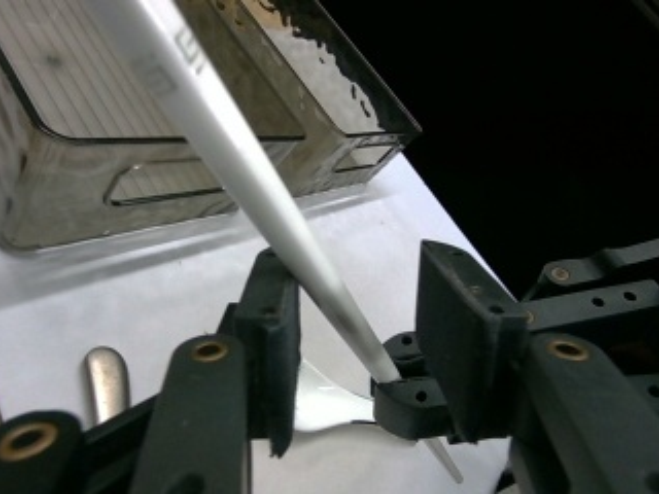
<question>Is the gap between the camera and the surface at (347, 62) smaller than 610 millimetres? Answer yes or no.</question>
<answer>Yes</answer>
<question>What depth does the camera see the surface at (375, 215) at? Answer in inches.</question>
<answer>The surface at (375, 215) sits about 17.3 inches away.</answer>
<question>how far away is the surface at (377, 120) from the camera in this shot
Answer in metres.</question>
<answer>It's 0.450 metres away.</answer>
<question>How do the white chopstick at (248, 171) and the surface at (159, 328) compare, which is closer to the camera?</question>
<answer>The white chopstick at (248, 171).</answer>
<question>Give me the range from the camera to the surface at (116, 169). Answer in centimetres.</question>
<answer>The surface at (116, 169) sits about 18.3 centimetres away.</answer>
